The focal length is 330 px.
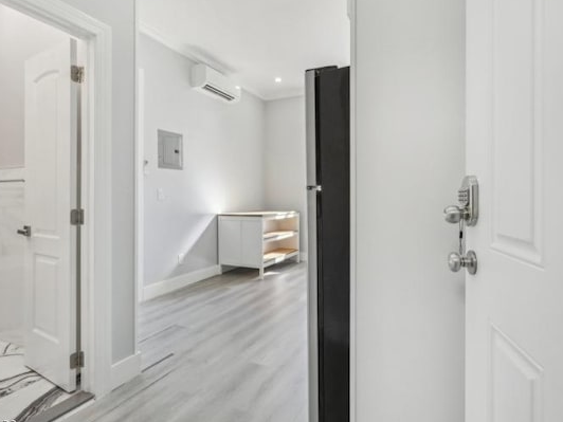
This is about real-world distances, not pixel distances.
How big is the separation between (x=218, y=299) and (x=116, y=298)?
168 centimetres

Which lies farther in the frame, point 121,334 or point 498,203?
point 121,334

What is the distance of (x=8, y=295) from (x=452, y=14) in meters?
3.15

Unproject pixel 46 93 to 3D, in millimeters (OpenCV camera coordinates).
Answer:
(-1343, -673, 1937)

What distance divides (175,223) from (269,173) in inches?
89.6

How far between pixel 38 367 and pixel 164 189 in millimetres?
2151

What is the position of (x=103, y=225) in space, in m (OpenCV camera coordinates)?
(-0.94, 0.08, 1.79)

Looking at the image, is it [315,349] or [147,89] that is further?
[147,89]

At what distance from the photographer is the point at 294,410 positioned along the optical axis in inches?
63.0

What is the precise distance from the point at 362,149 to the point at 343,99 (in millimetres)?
243

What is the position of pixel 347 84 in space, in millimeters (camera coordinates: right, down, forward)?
(238, -454, 1151)

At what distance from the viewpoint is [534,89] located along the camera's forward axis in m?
0.45

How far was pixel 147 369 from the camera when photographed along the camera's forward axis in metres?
2.03

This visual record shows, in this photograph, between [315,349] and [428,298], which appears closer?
[428,298]

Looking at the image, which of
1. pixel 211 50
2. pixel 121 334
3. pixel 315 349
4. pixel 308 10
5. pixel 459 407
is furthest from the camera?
pixel 211 50

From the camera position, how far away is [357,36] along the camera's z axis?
1021mm

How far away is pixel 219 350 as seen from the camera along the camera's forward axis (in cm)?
228

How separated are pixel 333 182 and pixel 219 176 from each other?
3.72 m

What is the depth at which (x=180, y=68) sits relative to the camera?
3964 millimetres

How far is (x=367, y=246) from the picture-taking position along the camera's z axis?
1027 millimetres

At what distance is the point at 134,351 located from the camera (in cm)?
197

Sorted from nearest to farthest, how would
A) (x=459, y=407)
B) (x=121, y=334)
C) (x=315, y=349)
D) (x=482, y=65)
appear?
(x=482, y=65) < (x=459, y=407) < (x=315, y=349) < (x=121, y=334)

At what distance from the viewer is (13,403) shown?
1.71 meters
